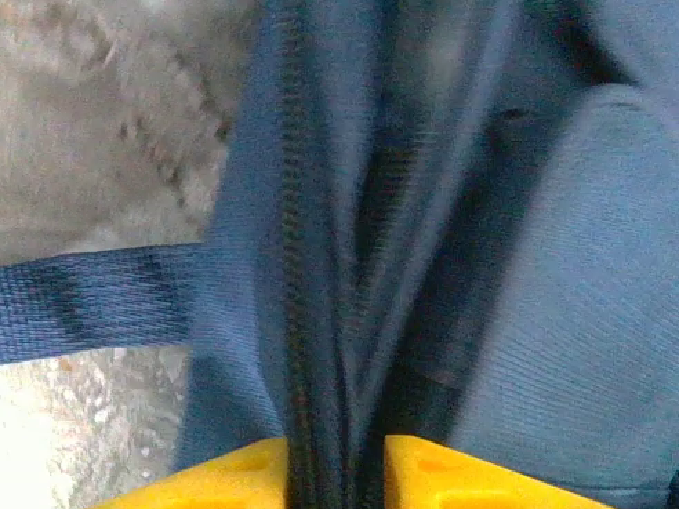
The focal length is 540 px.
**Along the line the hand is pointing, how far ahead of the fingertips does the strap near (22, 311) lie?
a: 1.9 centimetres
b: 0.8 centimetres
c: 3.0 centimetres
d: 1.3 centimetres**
c: 3.0 centimetres

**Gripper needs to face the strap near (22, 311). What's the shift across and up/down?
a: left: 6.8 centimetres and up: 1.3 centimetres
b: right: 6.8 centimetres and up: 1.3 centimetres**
a: left: 6.8 centimetres and up: 1.3 centimetres

